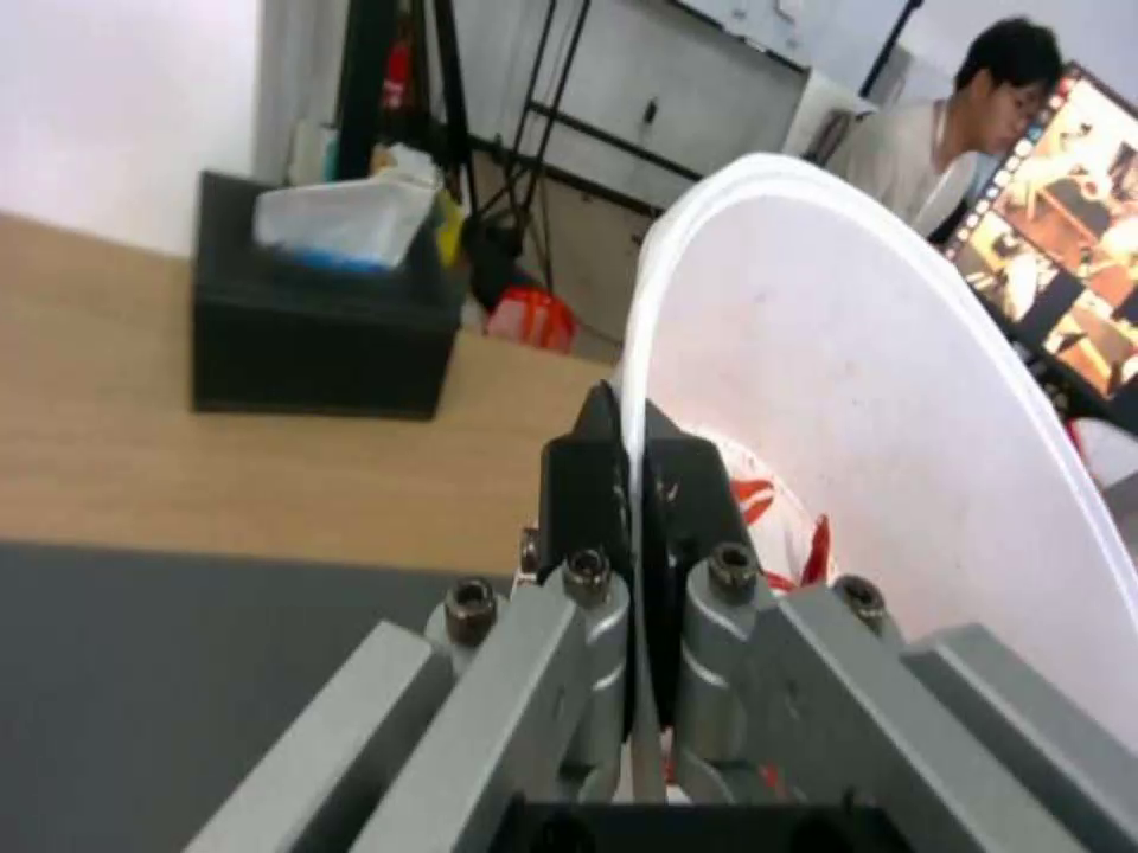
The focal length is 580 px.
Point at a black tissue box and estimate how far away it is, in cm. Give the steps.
Position in the image: (294, 335)
Opposite edges: (193, 291), (462, 300)
Apparent size = √((462 - 193)² + (300 - 291)²) = 269 px
Physical size ≈ 20.6 cm
Depth = focal length · physical size / apparent size = 580 · 20.6 / 269 = 44.4 cm
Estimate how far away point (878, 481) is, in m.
0.224
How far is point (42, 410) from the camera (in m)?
0.410
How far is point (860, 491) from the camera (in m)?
0.227
